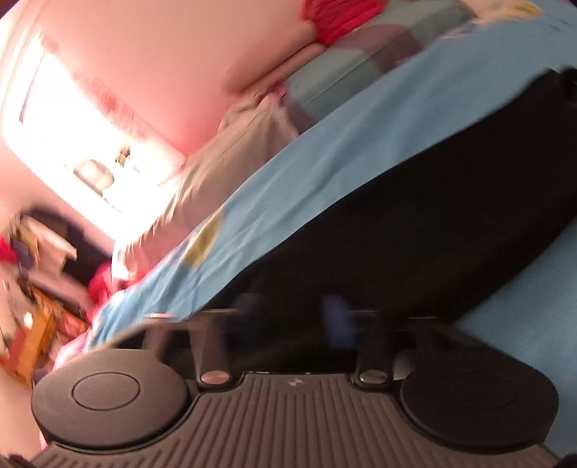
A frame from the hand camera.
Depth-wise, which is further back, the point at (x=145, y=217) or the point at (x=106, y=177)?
The point at (x=106, y=177), I'd say.

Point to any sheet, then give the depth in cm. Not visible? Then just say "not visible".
(x=325, y=144), 30 cm

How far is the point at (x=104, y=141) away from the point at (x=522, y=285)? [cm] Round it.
Approximately 245 cm.

